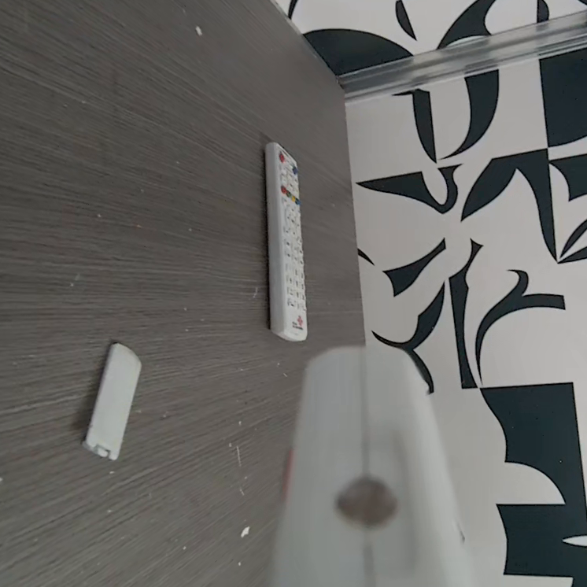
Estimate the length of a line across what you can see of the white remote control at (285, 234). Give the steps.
Real span ≈ 18.6 cm
Edge pixels: (283, 148), (289, 340)
Span in pixels = √((289 - 283)² + (340 - 148)²) = 192 px
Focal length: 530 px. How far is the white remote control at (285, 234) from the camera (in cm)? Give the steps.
Depth = focal length · real span / span in pixels = 530 · 18.6 / 192 = 51.3 cm
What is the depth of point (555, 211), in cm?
78.7
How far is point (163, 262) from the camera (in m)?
0.368
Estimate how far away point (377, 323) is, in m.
0.866
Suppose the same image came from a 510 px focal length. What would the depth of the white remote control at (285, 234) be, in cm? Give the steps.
Depth = focal length · real span / span in pixels = 510 · 18.6 / 192 = 49.4 cm
